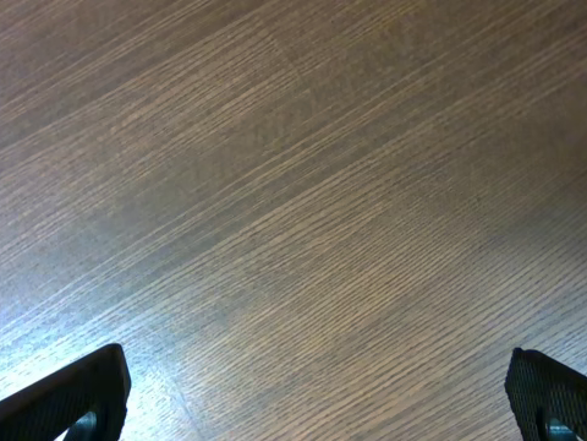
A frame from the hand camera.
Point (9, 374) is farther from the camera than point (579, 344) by 0.04 metres.
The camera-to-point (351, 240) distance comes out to 0.24 metres.
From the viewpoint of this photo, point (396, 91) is 0.24 metres away.
